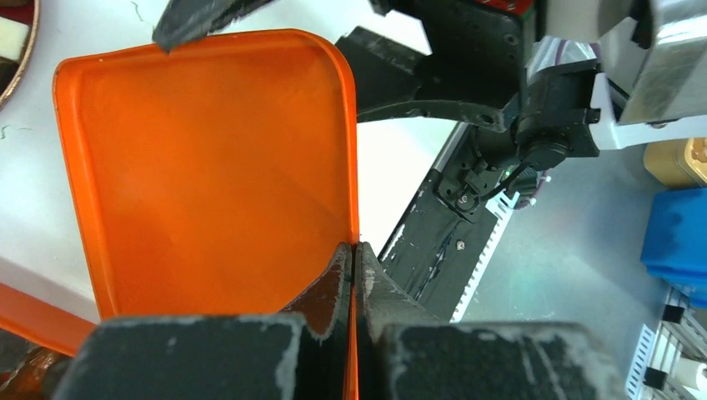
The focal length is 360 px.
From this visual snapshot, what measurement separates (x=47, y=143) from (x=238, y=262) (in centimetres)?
21.2

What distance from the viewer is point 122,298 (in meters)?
0.20

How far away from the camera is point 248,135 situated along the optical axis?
0.16 meters

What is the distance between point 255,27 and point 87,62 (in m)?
0.19

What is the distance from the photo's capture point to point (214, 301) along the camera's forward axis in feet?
0.59

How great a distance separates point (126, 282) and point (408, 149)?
0.30 metres

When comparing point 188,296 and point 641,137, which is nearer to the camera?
point 188,296

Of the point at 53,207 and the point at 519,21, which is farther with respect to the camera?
the point at 53,207

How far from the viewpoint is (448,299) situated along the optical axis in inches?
16.23

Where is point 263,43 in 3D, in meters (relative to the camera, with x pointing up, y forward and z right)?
(0.063, 0.144, -0.038)

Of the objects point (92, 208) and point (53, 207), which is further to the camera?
point (53, 207)

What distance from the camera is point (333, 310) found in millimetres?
78

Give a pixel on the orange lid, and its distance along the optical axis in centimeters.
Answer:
(208, 167), 16.8 centimeters

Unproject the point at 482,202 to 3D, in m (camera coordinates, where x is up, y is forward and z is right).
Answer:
(-0.001, 0.437, 0.149)

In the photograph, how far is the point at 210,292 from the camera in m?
0.18

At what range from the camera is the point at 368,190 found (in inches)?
14.98

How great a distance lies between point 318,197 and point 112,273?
136 mm

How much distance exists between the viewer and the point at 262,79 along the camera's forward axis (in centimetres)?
14.9
